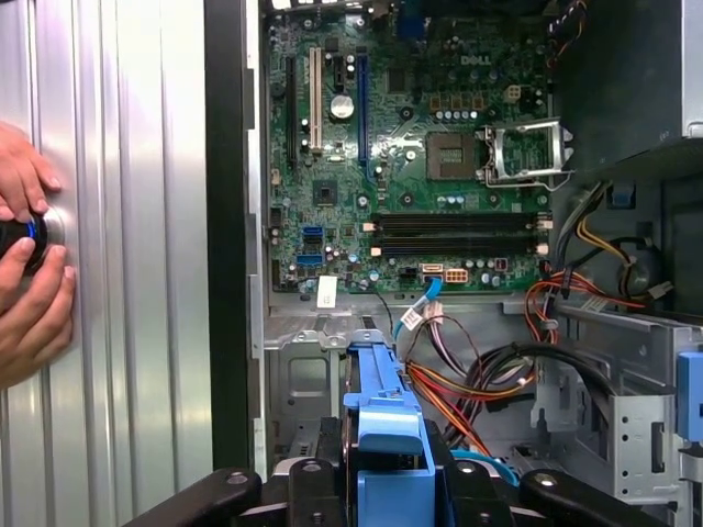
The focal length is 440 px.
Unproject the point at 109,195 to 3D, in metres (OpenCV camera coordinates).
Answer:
(-0.222, -0.067, 0.395)

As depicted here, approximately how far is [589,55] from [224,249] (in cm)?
30.8

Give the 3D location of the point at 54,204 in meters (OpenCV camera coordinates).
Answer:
(-0.271, -0.059, 0.393)

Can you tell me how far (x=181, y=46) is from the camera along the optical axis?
39.2cm

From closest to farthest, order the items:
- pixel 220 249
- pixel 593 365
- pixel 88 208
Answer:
pixel 220 249 → pixel 593 365 → pixel 88 208

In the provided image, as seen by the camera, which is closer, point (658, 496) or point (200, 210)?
point (658, 496)

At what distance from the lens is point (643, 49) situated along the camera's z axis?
0.268 m

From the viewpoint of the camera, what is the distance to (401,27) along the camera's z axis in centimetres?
37.3

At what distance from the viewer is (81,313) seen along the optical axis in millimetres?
397

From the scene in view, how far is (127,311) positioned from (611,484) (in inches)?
15.51

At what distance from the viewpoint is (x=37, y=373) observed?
39.6 cm

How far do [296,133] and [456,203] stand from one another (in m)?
0.152

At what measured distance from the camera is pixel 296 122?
37.3cm

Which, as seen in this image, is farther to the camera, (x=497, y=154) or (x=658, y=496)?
(x=497, y=154)

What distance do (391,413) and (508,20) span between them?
381 mm

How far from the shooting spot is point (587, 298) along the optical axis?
1.138 ft

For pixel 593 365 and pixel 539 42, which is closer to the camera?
pixel 593 365

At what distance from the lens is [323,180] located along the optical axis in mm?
377

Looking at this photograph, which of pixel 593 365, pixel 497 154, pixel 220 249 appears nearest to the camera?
pixel 220 249

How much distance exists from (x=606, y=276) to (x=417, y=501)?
35.4cm

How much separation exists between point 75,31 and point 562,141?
44.1cm

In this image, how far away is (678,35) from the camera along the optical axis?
9.47 inches

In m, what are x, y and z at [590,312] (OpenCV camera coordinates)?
(0.172, 0.031, 0.310)
